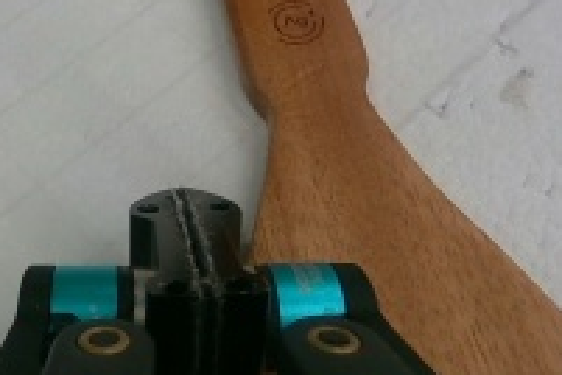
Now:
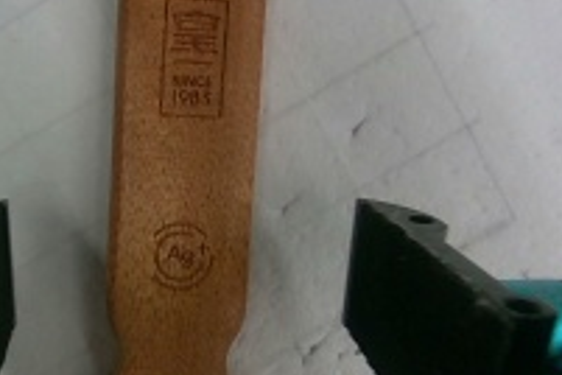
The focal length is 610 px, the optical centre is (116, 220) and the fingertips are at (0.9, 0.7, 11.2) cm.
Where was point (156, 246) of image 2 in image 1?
[273, 19]
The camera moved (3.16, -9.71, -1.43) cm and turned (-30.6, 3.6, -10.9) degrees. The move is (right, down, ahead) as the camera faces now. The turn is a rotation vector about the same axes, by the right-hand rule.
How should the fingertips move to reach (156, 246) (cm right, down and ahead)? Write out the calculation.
Match in image 1: (273, 19)
Lens distortion: small
Without the rotation = (273, 19) rotated by (30.6, -3.6, 10.9) degrees = (375, -411)
Shift in y = -411 - 246 = -657 px
Pixels from centre = -411 - 220 = -631 px
Depth = (focal length × move down - pixels from centre × move ahead) / shift = (610 × (-9.71) - (-631) × (-1.43)) / (-657) = (-5923.1 - 902.33) / (-657) = -6825.43 / (-657) = 10.4 cm
Right of the camera = (x - centre x) × depth / focal length = (156 - 116) × 10.4 / 610 = 0.7 cm
Down from the camera = (y - centre y) × depth / focal length = (246 - 220) × 10.4 / 610 = 0.4 cm
Offset = (right, down, depth) - fingertips = (0.7, 0.4, 10.4) - (0.9, 0.7, 11.2) = (-0.2, -0.3, -0.8) cm
If I closed now, would that point be between the fingertips? yes
